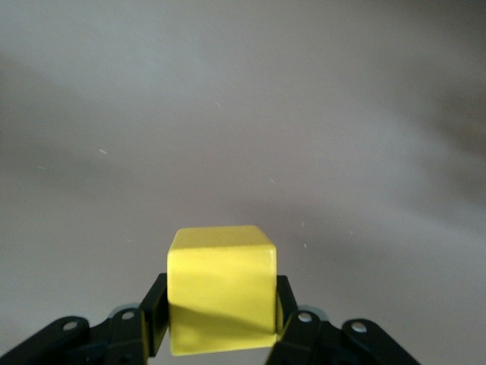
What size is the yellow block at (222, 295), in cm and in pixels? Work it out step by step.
Real size ≈ 6.5 cm
Edges: (220, 227), (225, 350)
Size in pixels = √((225 − 220)² + (350 − 227)²) = 123 px
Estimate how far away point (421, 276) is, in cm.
49.3
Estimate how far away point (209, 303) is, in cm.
13.5
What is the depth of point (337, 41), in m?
0.425
